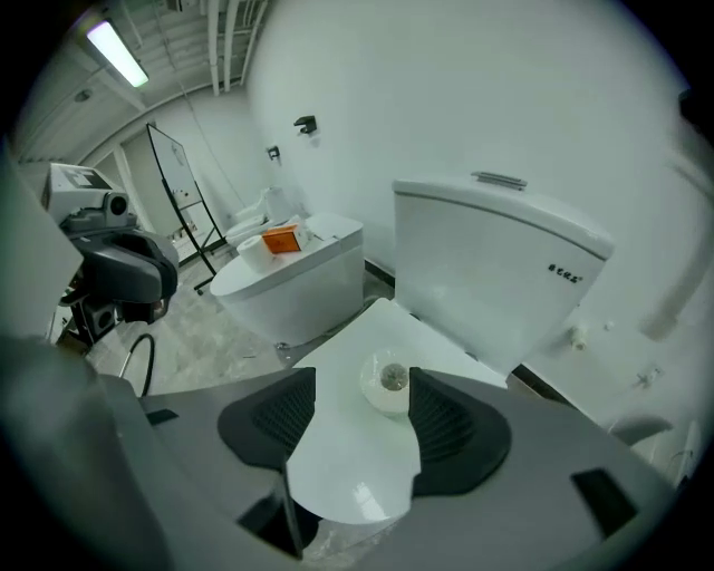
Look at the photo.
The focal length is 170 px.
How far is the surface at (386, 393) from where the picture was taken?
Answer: 195 millimeters.
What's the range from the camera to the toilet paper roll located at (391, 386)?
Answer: 203 millimeters.
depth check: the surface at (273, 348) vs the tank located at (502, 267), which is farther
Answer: The surface at (273, 348).
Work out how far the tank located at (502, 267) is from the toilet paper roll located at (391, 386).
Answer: 232 millimeters.
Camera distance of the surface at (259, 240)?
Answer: 539 millimeters.
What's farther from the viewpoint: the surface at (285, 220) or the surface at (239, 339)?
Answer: The surface at (285, 220).
